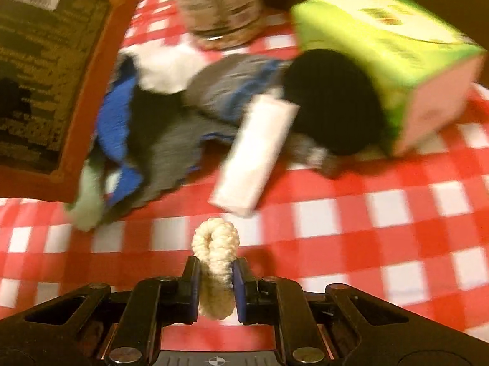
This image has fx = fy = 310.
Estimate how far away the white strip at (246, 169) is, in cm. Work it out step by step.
Physical size ≈ 10.1 cm
Endpoints: (228, 212), (280, 91)
Apparent size = sqrt((280 - 228)^2 + (212 - 91)^2) = 132 px
Distance = focal length * physical size / apparent size = 310 * 10.1 / 132 = 23.7 cm
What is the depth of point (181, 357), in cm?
6.1
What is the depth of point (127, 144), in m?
0.244
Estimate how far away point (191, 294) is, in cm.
10.0
